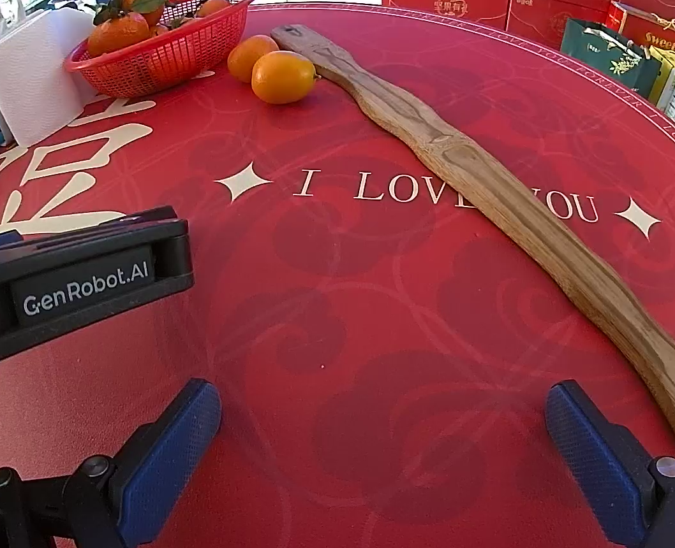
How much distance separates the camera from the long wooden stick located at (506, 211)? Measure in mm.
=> Approx. 143 millimeters
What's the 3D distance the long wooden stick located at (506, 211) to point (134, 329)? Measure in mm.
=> Approx. 151 millimeters
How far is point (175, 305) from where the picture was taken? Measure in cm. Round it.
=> Approx. 14 centimeters
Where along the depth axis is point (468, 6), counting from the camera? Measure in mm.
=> Approx. 1023 millimeters
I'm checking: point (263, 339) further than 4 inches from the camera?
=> Yes
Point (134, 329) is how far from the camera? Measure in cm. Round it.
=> Approx. 14 centimeters
